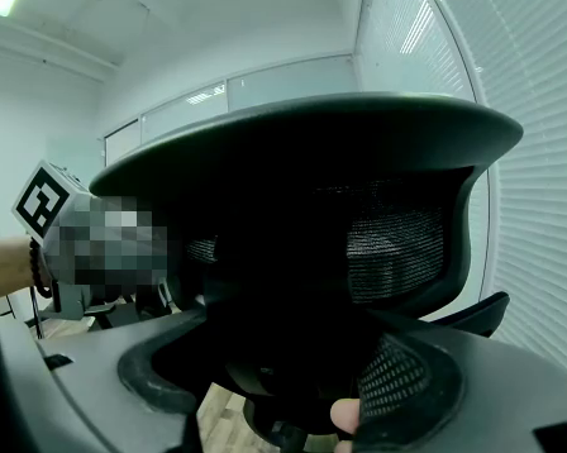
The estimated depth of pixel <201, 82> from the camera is 168 cm.
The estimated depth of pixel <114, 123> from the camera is 202 cm.
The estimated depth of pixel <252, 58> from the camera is 153 cm.
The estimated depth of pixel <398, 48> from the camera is 63 cm.
